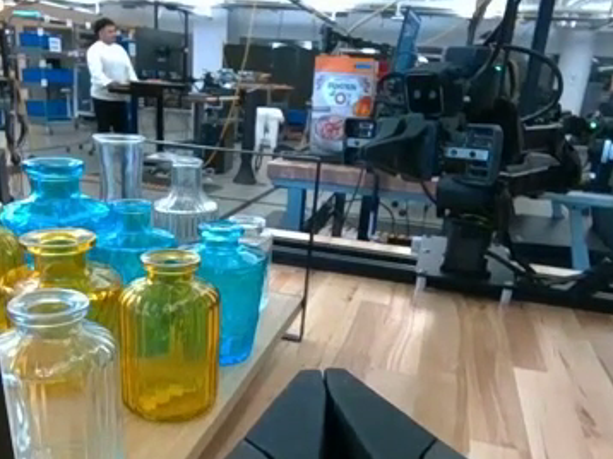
(1) Wiping the photo from its right edge toward its left edge, which gets reached sooner, the amber vase at pixel 59,245 or the yellow vase at pixel 168,302?
A) the amber vase
B) the yellow vase
Solution: B)
(2) If this photo were cut into a left photo and a right photo, which one, left or right, would the amber vase at pixel 59,245 mostly be missing from?
A) right
B) left
Solution: A)
(3) Moving the yellow vase at pixel 168,302 the least distance sideways to touch a side border, which border, left or right, would it touch?
A) right
B) left
Solution: B)
